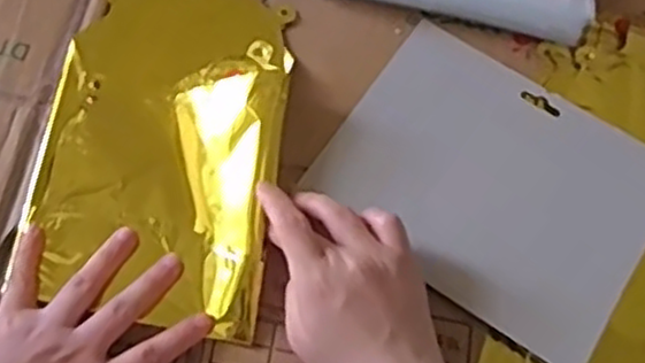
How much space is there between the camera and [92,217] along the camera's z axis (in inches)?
19.14

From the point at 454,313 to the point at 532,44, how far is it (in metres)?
0.202

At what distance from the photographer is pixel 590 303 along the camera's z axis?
0.508 m

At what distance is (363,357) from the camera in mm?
430

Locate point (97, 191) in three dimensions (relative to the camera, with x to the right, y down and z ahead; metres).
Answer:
(-0.138, 0.006, 0.491)

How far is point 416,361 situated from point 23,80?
0.973 ft

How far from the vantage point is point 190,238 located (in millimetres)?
486

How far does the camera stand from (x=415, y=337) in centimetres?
44.0

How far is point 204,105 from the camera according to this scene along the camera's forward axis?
0.496 m

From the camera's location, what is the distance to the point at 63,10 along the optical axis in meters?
0.534

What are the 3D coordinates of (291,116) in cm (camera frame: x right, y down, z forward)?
(-2.1, -4.2, 52.9)

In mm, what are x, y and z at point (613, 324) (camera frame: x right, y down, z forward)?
(167, 83, 504)

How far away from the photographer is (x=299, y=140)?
52.3 centimetres

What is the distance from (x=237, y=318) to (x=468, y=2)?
0.895 ft

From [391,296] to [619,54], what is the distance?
26.4 cm

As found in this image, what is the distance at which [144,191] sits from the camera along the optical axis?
1.623ft

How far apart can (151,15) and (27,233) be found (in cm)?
16.9
